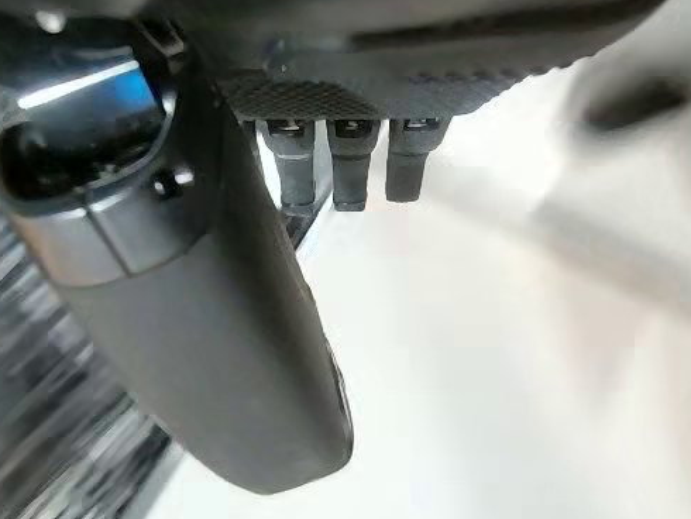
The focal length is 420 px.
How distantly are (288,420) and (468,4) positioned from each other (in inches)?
2.68

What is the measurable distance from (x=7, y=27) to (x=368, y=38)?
38 mm

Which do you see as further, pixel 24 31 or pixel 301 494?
pixel 301 494

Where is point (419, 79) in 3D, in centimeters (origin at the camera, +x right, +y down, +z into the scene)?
(1.1, -2.6, 6.5)

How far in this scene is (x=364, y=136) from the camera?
0.131 m

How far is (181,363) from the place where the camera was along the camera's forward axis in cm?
6.2

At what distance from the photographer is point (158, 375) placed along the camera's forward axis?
6.3 centimetres

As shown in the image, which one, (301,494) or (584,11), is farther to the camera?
(301,494)

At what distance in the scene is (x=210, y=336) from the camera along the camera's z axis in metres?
0.061

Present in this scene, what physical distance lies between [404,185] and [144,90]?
0.136m

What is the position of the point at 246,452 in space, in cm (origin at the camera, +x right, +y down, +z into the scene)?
(-1.9, 3.7, 7.8)

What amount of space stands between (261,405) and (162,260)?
0.034m

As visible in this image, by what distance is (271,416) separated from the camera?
7.5 centimetres

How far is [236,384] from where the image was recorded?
0.068 m

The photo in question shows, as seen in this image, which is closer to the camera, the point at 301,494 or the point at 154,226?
the point at 154,226

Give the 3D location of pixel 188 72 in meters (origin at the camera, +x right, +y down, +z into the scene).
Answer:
(-0.018, -0.022, 0.051)

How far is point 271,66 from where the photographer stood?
57 millimetres

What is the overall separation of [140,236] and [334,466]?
0.075 meters

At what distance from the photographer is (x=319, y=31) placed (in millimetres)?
51

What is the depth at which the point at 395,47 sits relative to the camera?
0.177 feet
